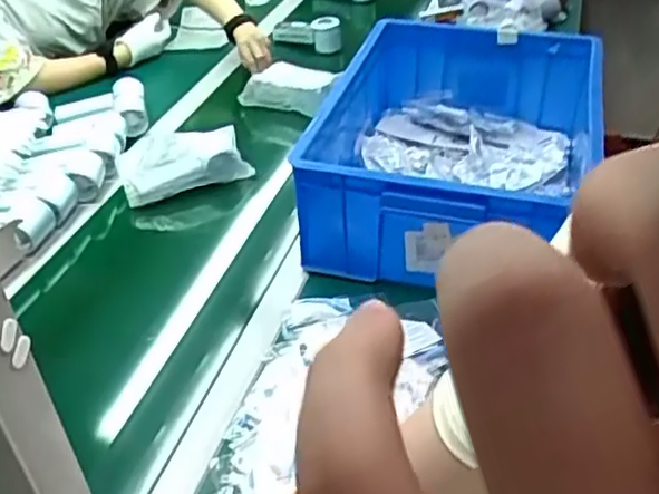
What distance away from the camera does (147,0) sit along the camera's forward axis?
1321mm

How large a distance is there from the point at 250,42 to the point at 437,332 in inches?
25.34

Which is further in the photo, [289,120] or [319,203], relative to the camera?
[289,120]

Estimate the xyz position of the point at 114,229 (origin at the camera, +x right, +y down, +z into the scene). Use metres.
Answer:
(-0.323, -0.027, 1.066)

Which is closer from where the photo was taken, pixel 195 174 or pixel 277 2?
pixel 195 174

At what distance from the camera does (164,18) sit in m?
1.378

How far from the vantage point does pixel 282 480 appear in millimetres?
602

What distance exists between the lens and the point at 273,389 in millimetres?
724

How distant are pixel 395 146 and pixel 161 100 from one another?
54.8cm

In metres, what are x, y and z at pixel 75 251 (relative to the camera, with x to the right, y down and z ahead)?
(-0.361, 0.006, 1.009)

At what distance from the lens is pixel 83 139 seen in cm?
111.0

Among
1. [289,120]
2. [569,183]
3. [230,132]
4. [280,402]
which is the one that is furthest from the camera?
[289,120]

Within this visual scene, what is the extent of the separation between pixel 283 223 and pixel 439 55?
14.32 inches

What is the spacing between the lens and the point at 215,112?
1243 mm

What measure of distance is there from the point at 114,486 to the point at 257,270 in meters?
0.404

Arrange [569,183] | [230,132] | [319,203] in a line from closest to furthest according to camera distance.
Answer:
[319,203], [569,183], [230,132]

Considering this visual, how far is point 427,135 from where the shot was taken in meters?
1.080

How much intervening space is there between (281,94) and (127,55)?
34.3cm

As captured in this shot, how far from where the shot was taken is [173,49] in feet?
4.625

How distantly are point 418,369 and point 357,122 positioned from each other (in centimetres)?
41.8

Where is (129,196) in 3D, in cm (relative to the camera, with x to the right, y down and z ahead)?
(-28.4, -7.1, 100.9)

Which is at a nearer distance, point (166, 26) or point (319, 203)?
point (319, 203)

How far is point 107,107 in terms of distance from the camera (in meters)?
1.181
